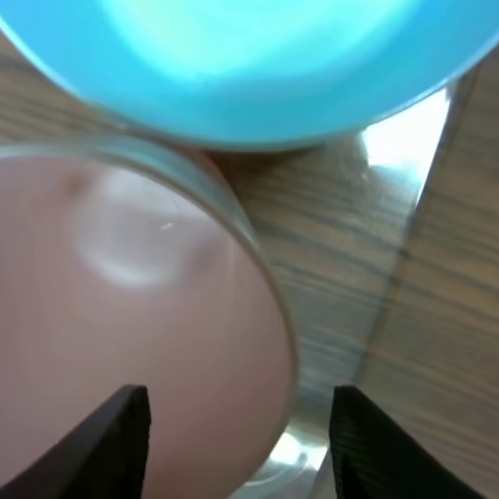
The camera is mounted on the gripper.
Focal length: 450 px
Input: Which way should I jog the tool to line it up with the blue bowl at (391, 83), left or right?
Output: right
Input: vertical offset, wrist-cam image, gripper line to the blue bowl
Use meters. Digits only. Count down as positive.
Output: -0.063
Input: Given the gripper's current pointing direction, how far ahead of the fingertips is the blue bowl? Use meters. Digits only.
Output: 0.030
